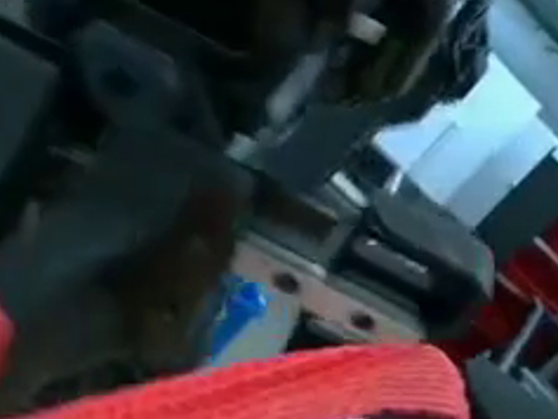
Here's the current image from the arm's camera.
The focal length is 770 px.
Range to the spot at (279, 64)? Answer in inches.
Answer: 7.0
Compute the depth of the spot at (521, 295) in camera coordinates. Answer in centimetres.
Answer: 418.0
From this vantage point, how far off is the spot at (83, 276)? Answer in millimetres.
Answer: 145
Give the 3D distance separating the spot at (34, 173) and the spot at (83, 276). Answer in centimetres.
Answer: 2.6
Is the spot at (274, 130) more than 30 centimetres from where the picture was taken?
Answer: nope
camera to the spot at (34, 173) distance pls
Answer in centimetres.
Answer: 15.8
